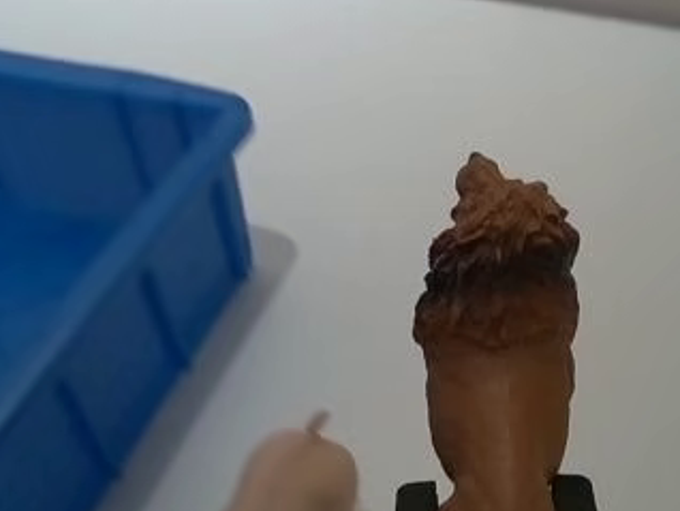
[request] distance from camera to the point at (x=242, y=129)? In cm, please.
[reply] 29.7 cm
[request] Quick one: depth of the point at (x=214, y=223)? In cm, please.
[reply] 31.0 cm
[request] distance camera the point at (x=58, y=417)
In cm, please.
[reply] 24.4 cm
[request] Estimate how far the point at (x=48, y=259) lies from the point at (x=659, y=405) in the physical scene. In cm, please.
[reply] 24.4 cm
